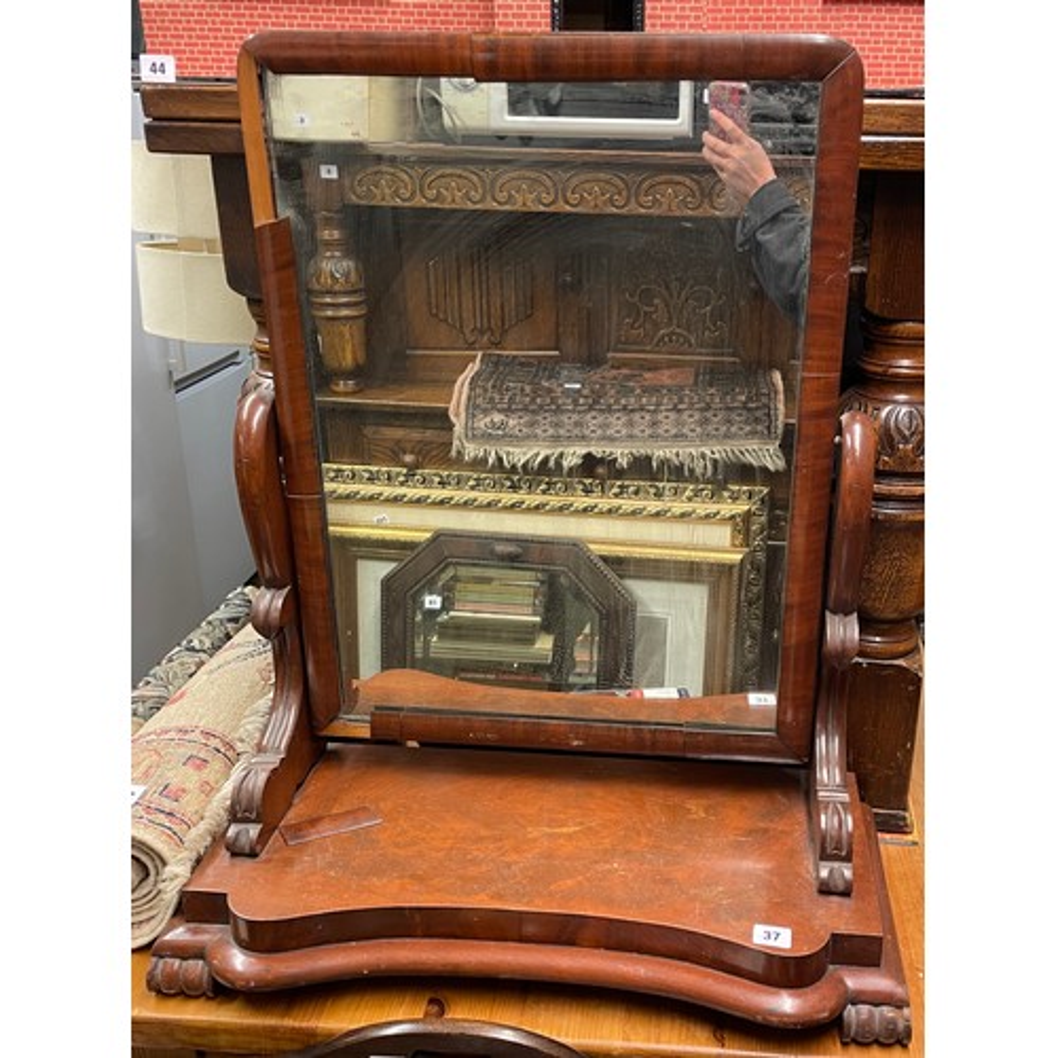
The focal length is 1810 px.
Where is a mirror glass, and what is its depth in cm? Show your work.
Location: (549, 377)
Opposite edges: (466, 79), (637, 720)
Span in pixels = sqrt((637 - 466)^2 + (720 - 79)^2) = 663 px
Actual span: about 61.4 cm
Distance from the camera = focal length * actual span / span in pixels = 1810 * 61.4 / 663 = 167.6 cm
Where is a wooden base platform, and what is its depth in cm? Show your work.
Location: (549, 885)
Opposite edges: (199, 872), (885, 904)
Span in pixels = sqrt((885 - 199)^2 + (904 - 872)^2) = 687 px
Actual span: about 61.9 cm
Distance from the camera = focal length * actual span / span in pixels = 1810 * 61.9 / 687 = 163.1 cm
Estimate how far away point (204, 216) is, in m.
1.985
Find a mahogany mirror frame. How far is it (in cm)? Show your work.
Location: (817, 318)
Opposite edges: (398, 32), (811, 750)
Span in pixels = sqrt((811 - 398)^2 + (750 - 32)^2) = 828 px
Actual span: about 71.5 cm
Distance from the camera = focal length * actual span / span in pixels = 1810 * 71.5 / 828 = 156.3 cm
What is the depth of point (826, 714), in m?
1.709
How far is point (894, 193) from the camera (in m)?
1.660
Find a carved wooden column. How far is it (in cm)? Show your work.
Location: (894, 502)
Opposite edges: (887, 826), (894, 172)
Span in pixels = sqrt((894 - 887)^2 + (826 - 172)^2) = 654 px
Actual span: about 63.3 cm
Distance from the camera = focal length * actual span / span in pixels = 1810 * 63.3 / 654 = 175.2 cm
